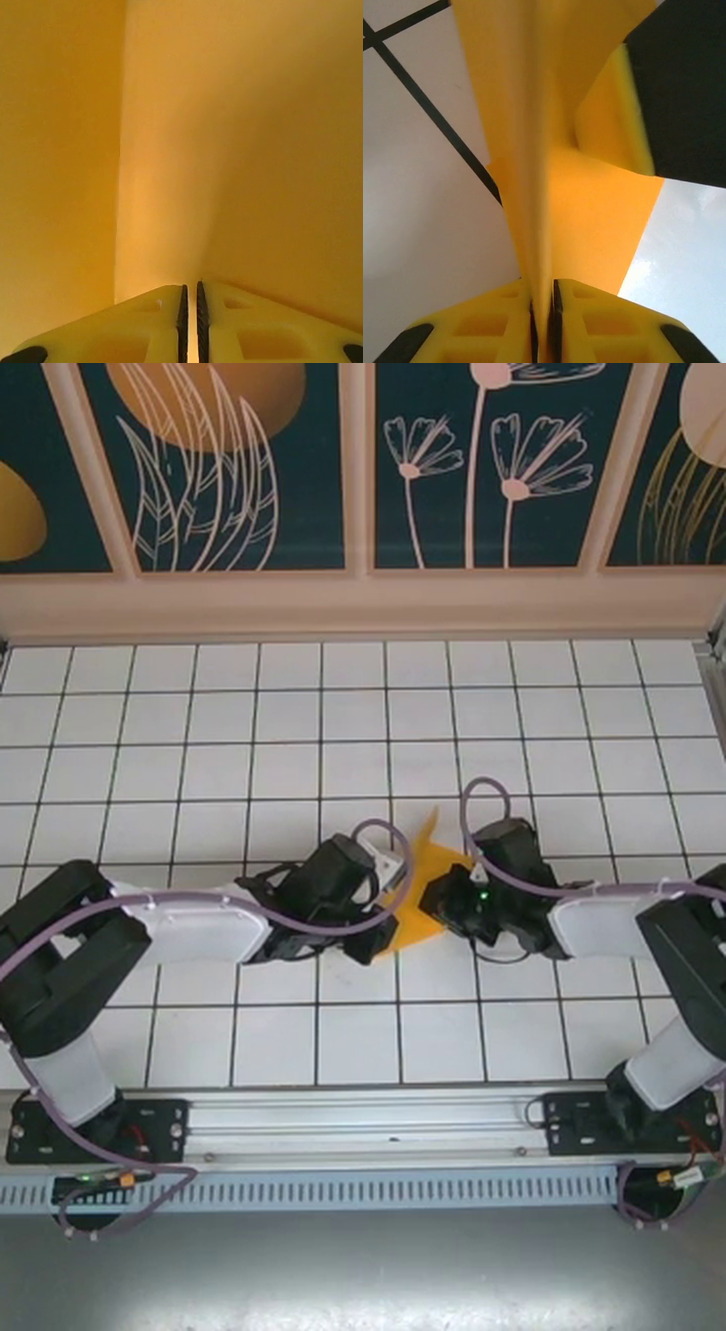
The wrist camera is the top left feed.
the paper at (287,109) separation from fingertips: 5.0 centimetres
